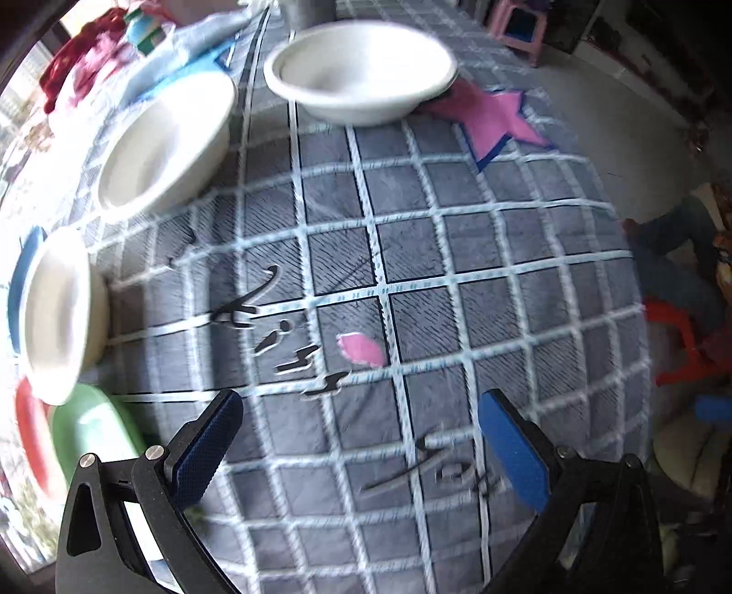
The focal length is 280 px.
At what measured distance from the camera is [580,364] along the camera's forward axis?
0.439ft

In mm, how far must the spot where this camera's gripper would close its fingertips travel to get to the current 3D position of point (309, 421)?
34

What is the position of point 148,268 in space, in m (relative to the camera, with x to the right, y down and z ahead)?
(-0.143, -0.030, 0.151)

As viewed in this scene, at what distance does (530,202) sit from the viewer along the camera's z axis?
0.492ft

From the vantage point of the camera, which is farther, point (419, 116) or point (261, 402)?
point (419, 116)

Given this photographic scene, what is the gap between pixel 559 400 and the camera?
0.132 meters

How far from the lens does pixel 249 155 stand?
0.527 feet

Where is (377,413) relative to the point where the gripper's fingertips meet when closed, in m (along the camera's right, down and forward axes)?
(0.009, 0.017, 0.006)

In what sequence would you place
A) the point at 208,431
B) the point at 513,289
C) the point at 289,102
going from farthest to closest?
the point at 289,102 → the point at 513,289 → the point at 208,431

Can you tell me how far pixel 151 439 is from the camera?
0.134 meters

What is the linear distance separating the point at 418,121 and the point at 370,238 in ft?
0.332

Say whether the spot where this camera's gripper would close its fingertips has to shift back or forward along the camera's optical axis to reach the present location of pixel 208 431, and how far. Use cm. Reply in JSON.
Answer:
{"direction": "back", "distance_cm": 5.2}

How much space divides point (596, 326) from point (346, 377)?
16.5cm

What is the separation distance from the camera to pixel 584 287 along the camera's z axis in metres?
0.140

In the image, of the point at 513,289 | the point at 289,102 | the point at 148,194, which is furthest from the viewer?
the point at 289,102

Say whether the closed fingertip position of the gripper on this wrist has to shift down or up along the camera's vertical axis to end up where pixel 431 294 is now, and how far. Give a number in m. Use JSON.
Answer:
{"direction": "up", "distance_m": 0.044}

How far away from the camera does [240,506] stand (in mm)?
127

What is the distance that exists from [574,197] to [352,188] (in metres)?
0.165

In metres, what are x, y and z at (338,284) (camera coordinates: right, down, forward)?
(-0.011, -0.014, 0.146)

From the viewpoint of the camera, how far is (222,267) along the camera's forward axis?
14.7 cm

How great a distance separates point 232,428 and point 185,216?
0.142m

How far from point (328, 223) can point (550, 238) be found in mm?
141

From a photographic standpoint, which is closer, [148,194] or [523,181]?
[148,194]

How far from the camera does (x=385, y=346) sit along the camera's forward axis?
14.1 cm

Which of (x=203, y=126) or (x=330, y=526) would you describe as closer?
(x=330, y=526)

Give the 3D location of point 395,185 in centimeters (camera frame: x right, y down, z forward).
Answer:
(2.1, -7.5, 15.4)

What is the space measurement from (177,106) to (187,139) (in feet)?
0.106
